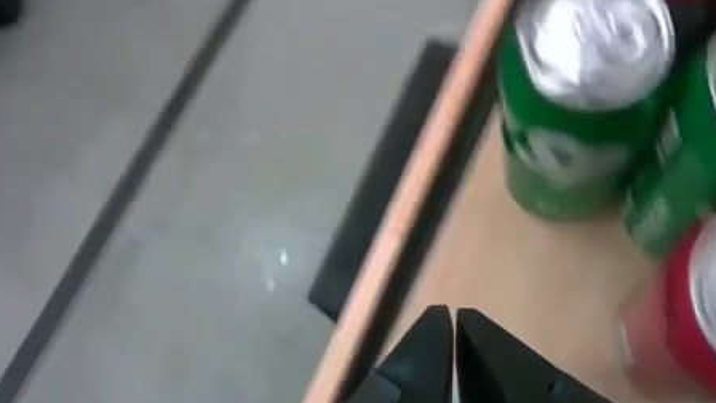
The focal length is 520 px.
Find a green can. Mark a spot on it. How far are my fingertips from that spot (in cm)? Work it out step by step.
Where the fingertips would meet: at (453, 329), depth ≈ 11.0 cm
Green can: at (587, 40), depth ≈ 16.7 cm
Forward = object depth − fingertip depth = 16.7 − 11.0 = 5.7 cm
Right of the fingertips ≈ 4.9 cm
Down from the fingertips ≈ -8.3 cm
Distance = √(forward² + right² + down²) = √(5.7² + 4.9² + (-8.3)²) = 11.2 cm
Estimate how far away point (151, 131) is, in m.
1.456
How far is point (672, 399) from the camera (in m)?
0.211
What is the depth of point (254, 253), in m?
1.272
